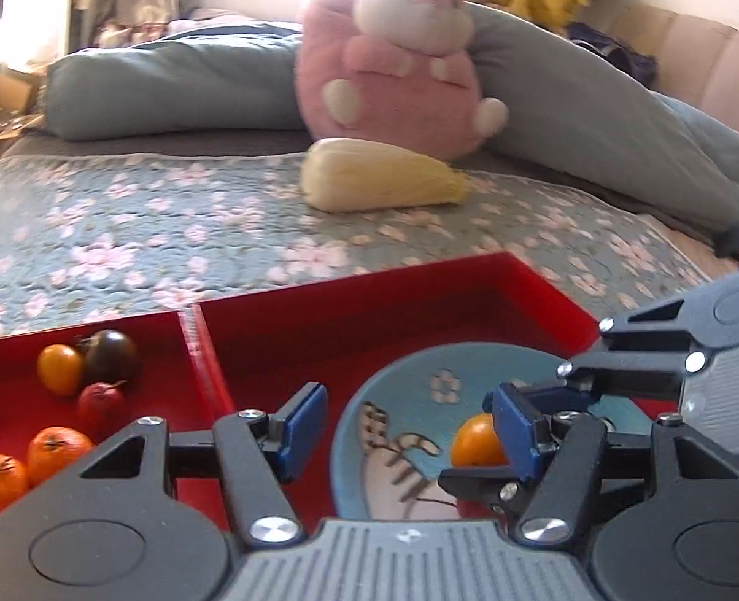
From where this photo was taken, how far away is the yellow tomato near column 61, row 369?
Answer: Roughly 0.227 m.
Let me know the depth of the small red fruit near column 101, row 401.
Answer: Roughly 0.215 m.
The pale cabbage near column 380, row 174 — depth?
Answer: Roughly 0.488 m.
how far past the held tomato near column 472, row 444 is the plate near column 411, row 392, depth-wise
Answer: Roughly 0.092 m.
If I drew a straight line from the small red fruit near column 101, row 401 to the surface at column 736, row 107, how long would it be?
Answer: Roughly 1.854 m.
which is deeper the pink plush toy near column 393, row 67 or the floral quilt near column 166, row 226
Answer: The pink plush toy.
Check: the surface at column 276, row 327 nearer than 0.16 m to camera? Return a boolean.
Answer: False
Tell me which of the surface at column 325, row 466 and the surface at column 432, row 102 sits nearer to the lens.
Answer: The surface at column 325, row 466.
